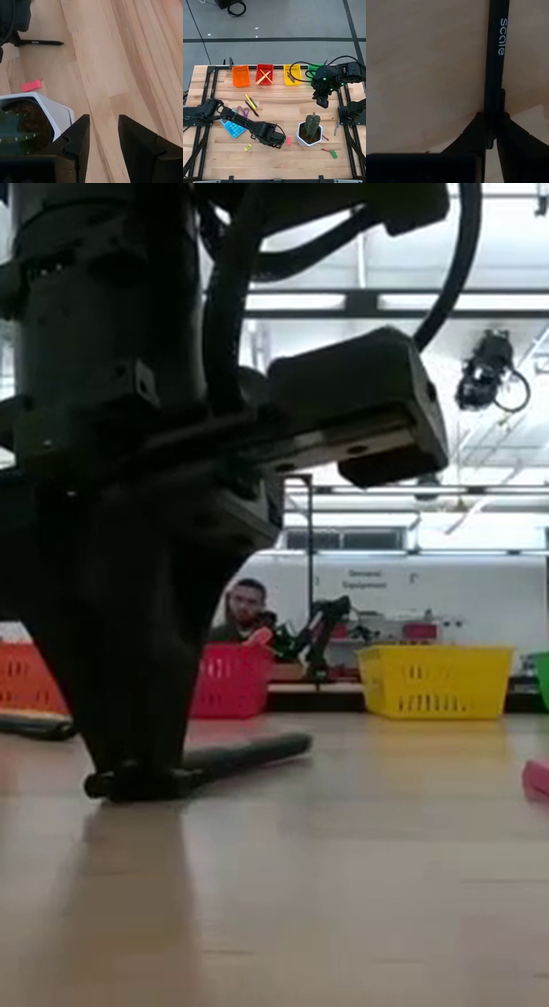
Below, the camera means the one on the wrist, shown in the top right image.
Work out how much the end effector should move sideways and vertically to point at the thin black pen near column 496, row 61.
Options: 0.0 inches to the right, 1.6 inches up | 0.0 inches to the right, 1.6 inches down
0.0 inches to the right, 1.6 inches up
